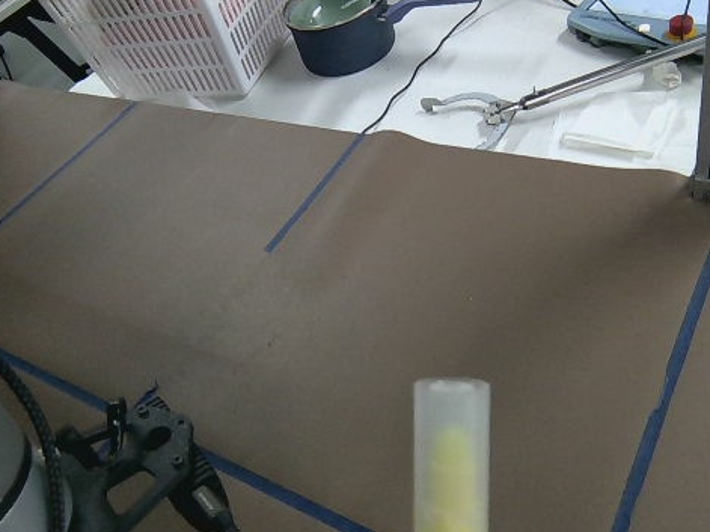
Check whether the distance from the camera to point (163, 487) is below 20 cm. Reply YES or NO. NO.
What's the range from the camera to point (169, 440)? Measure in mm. Somewhere near 351 mm.
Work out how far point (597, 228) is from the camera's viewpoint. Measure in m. Estimated at 0.600 m.
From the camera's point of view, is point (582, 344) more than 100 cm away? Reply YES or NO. NO.
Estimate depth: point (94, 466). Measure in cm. Somewhere near 34.4 cm.
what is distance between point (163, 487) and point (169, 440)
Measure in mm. Looks like 26 mm.
